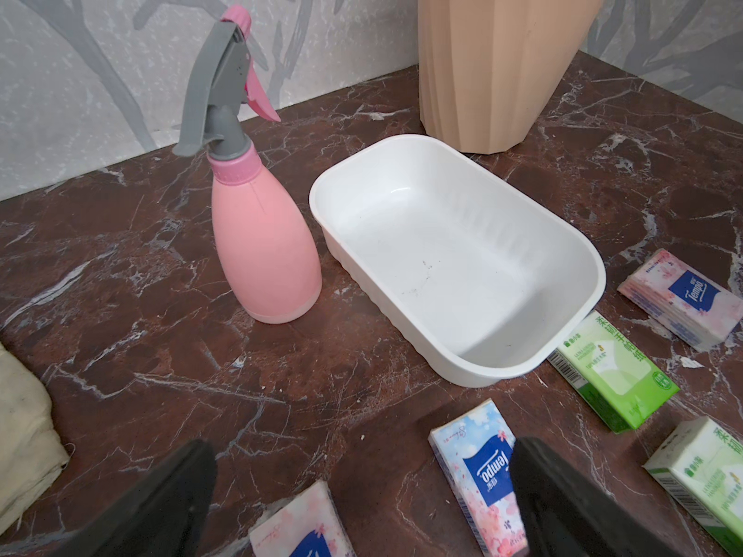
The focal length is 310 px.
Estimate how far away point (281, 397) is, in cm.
26.1
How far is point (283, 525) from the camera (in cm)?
19.1
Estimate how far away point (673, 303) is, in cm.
26.8
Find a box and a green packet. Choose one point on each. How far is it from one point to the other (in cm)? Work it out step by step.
Box: pixel (472, 443), depth ≈ 21.2 cm
Green packet: pixel (612, 374), depth ≈ 23.4 cm
Offset across the image ≈ 11.8 cm
Depth offset = 23.4 − 21.2 = 2.2 cm
Total distance = √(offset across the image² + depth offset²) = √(11.8² + 2.2²) = 12.0 cm
